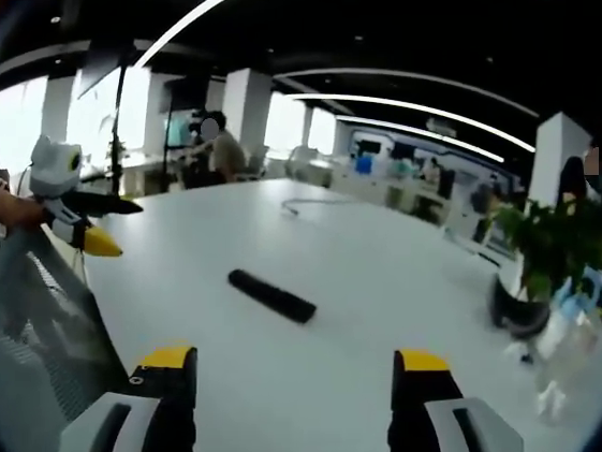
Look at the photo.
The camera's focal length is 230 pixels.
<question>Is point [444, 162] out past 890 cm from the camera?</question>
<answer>No</answer>
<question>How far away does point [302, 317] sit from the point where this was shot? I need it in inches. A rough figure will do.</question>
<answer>11</answer>
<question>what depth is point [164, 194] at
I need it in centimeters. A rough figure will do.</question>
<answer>76</answer>
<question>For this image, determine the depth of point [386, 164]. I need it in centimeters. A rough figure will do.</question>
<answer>308</answer>
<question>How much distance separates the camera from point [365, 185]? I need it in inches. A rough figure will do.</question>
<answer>105</answer>
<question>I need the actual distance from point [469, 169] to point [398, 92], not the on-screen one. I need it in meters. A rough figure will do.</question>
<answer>2.52</answer>
